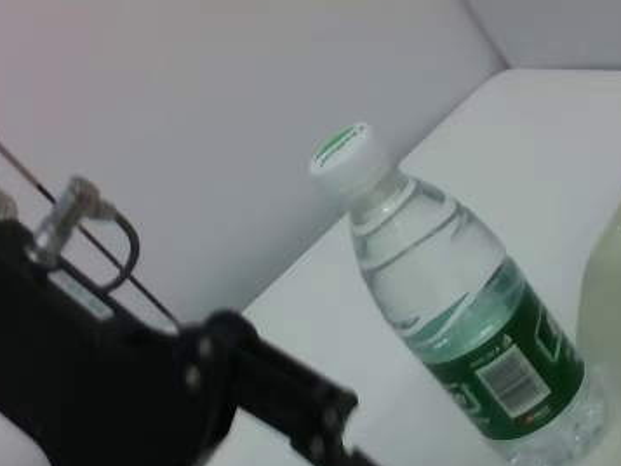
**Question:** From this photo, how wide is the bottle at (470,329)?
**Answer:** For the bottle at (470,329), the width is 58mm.

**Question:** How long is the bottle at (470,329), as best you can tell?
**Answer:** At its longest, the bottle at (470,329) measures roughly 179mm.

